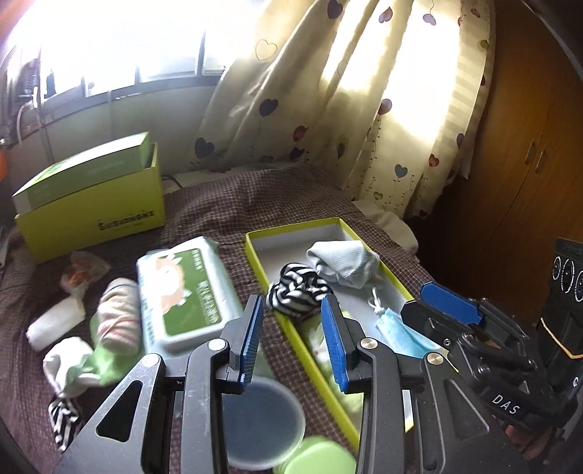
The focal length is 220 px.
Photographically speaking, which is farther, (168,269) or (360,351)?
(168,269)

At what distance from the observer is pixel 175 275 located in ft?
0.57

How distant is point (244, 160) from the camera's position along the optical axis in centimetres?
50.3

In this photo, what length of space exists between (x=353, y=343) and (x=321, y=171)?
1.569 ft

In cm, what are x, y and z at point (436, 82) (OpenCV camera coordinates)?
(48.9, -54.1, 47.5)

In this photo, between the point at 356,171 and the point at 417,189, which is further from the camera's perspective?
the point at 417,189

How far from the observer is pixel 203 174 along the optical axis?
447mm

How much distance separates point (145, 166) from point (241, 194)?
0.16 m

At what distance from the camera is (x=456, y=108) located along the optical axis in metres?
0.51

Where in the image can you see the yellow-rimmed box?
[255,252]

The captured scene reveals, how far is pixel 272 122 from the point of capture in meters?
0.44

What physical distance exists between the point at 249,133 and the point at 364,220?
0.30m

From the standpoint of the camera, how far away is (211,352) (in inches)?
2.86

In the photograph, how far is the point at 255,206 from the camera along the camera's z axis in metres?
0.35

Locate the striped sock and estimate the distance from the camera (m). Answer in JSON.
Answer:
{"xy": [299, 292], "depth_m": 0.201}

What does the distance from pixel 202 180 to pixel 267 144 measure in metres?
0.18

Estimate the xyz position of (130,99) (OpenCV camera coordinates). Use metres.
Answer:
(-0.334, -0.304, 0.306)

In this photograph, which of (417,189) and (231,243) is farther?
(417,189)

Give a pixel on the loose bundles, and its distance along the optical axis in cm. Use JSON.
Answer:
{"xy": [117, 317], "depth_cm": 15.2}

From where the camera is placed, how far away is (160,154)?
1.351 feet
